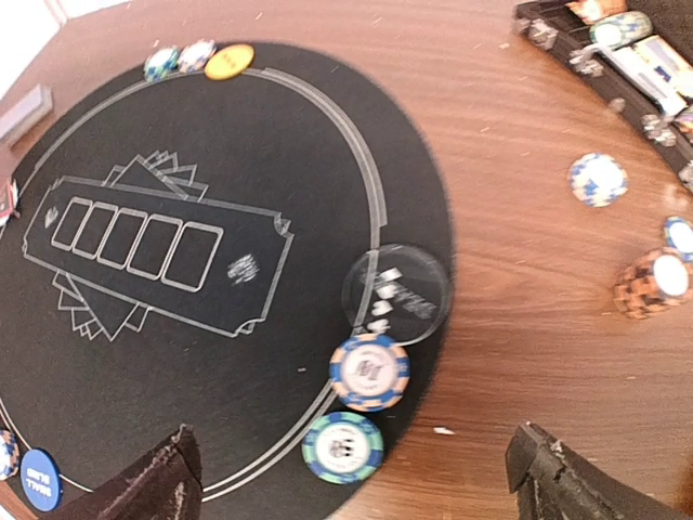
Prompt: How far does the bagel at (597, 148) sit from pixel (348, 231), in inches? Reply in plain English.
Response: The camera can't see the bagel from here.

Prompt: Please report the distance between the lens and the orange-striped chip at (369, 371). (in inches) Reply in plain English.
Response: It's about 7.5 inches away.

Prompt: Let me know the depth of the green-striped chip at (343, 446). (in inches) Reply in plain English.
Response: Approximately 6.9 inches.

